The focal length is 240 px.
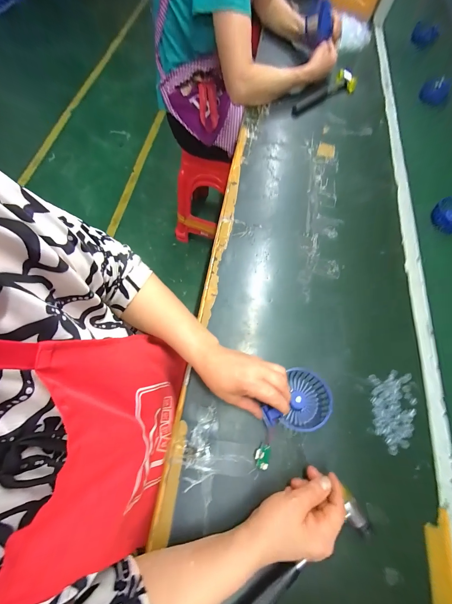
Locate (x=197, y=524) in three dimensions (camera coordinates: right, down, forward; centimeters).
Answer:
(-3.8, 29.7, 29.0)

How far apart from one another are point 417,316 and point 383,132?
1.625ft

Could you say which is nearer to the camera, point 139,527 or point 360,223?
point 139,527

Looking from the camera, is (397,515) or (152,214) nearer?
(397,515)

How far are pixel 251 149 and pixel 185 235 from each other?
2.453 feet

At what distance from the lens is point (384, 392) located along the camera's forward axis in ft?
1.228

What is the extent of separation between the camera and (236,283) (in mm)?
458

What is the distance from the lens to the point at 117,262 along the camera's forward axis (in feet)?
1.062

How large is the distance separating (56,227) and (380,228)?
588mm

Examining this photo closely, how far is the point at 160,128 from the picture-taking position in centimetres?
142.7

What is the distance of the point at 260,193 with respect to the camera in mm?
562

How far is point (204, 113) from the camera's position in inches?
31.22

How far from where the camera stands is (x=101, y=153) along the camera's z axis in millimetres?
1502

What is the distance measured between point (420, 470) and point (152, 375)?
0.416m

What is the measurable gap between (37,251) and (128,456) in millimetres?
217

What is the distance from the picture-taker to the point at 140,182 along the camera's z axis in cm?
149.1

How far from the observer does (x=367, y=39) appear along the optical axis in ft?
2.743

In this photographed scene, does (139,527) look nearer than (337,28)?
Yes

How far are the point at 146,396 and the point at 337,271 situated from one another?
16.39 inches

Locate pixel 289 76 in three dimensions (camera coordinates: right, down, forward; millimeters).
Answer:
(169, -585, 667)

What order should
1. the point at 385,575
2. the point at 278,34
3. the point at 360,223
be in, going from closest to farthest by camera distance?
the point at 385,575, the point at 360,223, the point at 278,34

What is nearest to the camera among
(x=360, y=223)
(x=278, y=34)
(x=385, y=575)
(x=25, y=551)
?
(x=25, y=551)

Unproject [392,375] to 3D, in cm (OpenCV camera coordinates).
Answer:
(28.3, 12.7, 38.6)
